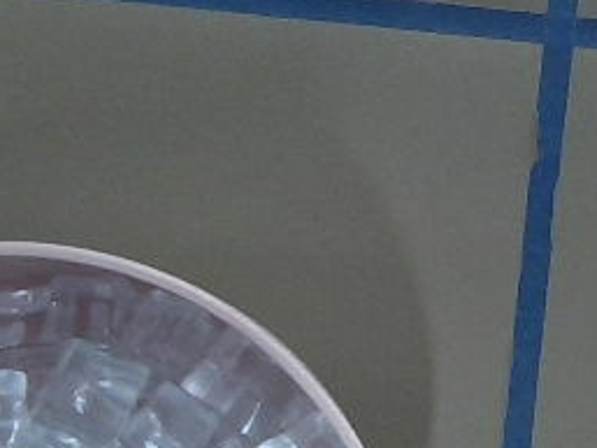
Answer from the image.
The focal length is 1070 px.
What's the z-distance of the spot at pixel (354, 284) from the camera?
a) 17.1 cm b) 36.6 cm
b)
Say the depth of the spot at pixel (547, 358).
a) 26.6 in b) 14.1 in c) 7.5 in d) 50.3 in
b)
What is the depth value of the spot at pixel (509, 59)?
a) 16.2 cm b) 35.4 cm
b)
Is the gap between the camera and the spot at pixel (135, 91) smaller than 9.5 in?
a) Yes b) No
b)
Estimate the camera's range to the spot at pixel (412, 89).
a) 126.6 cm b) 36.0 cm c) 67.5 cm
b)
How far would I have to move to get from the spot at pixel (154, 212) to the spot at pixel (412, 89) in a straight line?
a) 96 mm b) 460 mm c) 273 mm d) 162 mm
a)
